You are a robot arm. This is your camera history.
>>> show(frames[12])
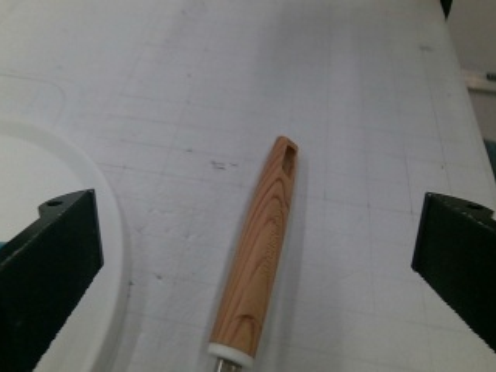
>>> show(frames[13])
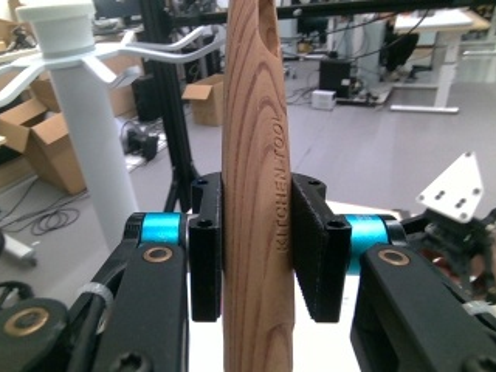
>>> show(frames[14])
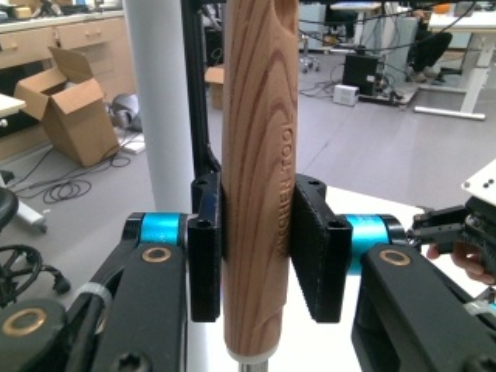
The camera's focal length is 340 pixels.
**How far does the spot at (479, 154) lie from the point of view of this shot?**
223.0 centimetres

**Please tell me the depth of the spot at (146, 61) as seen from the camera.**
12.0 centimetres

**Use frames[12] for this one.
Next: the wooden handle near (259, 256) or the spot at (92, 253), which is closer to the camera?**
The spot at (92, 253)

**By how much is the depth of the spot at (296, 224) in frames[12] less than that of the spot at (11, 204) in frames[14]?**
87.9 centimetres

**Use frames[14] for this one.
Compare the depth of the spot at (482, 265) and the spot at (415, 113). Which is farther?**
The spot at (415, 113)

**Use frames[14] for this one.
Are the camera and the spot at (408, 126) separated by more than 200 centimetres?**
Yes

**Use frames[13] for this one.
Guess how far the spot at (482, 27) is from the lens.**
256.8 centimetres

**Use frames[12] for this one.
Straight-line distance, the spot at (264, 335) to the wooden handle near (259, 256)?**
3.6 centimetres

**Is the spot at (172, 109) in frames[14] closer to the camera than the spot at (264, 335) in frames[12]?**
Yes

